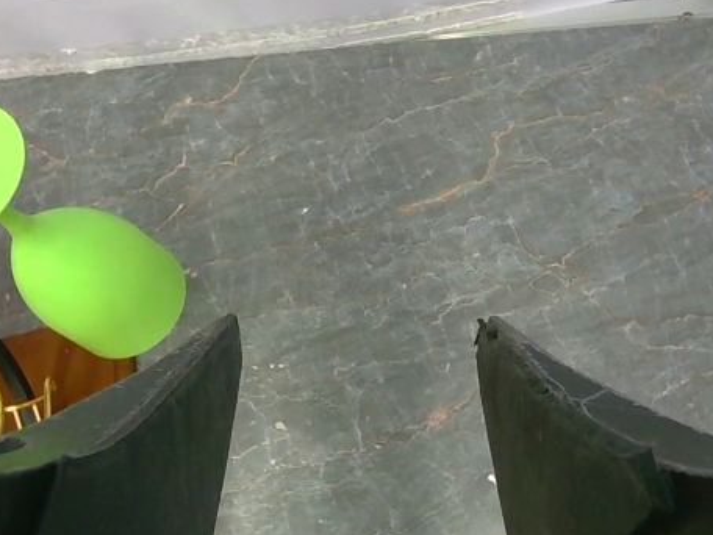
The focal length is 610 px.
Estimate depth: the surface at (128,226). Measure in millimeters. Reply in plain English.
The z-distance from the camera to the surface at (128,226) is 370 mm.
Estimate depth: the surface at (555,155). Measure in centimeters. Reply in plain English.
Relative to the camera, the surface at (555,155) sits at a depth of 50.4 cm.
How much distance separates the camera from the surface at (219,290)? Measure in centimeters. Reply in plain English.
The surface at (219,290) sits 50.6 cm from the camera.
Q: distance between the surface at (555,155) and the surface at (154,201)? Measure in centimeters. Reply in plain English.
The Euclidean distance from the surface at (555,155) to the surface at (154,201) measures 34.7 cm.
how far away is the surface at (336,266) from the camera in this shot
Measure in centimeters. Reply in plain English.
The surface at (336,266) sits 49.9 cm from the camera.
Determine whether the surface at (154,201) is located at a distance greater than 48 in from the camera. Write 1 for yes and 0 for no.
0
